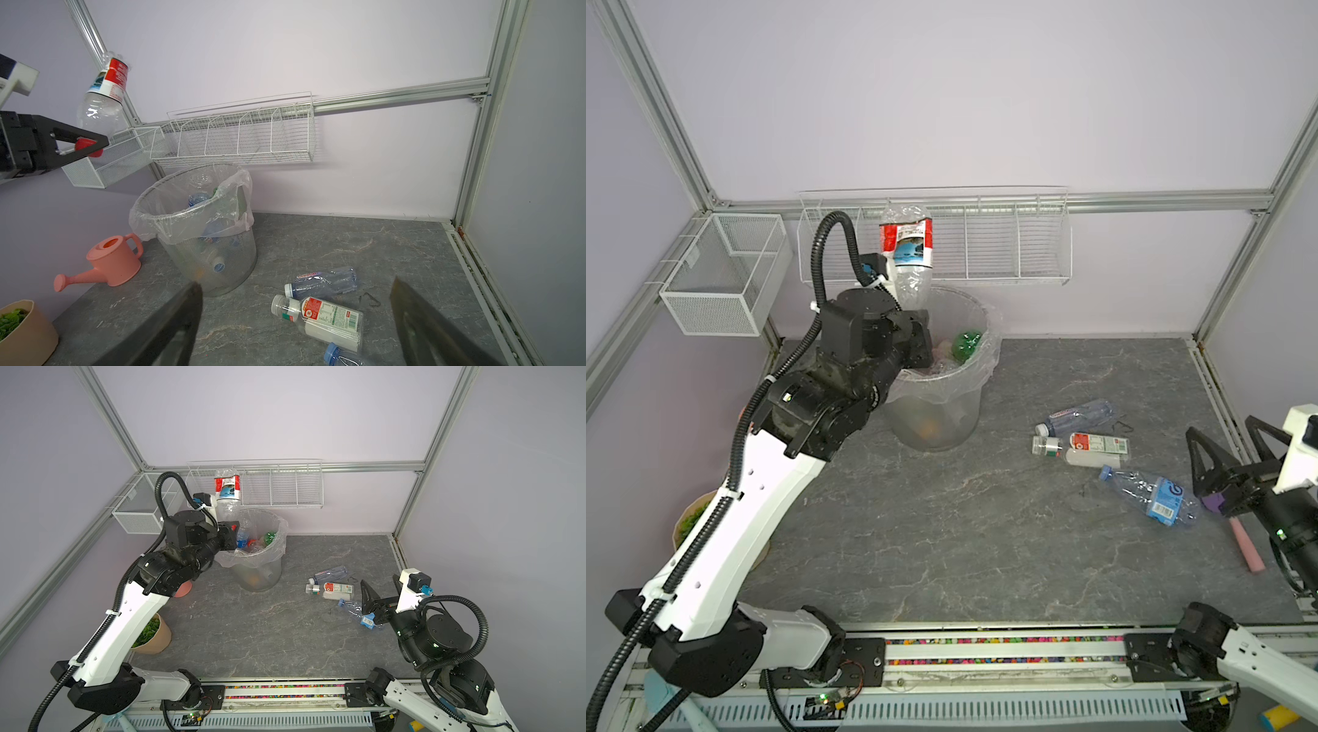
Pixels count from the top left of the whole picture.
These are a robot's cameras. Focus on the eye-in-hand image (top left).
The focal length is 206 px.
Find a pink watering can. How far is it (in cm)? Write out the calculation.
Position in the image: (111, 259)
Edge pixels: (90, 250), (109, 285)
Size in the image = √((109 − 90)² + (285 − 250)²) = 40 px
Actual size ≈ 12.0 cm
Distance from the camera = focal length × actual size ÷ size in the image = 206 × 12.0 ÷ 40 = 61.8 cm
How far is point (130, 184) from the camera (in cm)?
85.0
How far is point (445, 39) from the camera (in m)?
0.497
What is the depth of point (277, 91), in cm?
65.2
